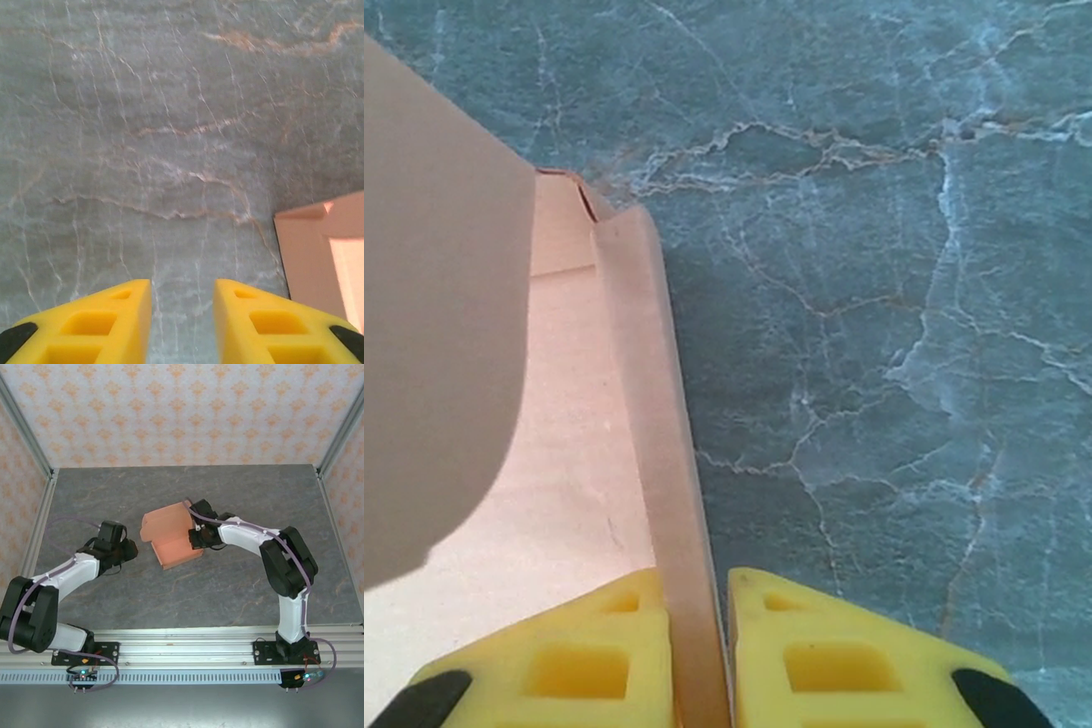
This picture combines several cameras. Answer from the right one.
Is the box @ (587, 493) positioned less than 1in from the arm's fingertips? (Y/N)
N.

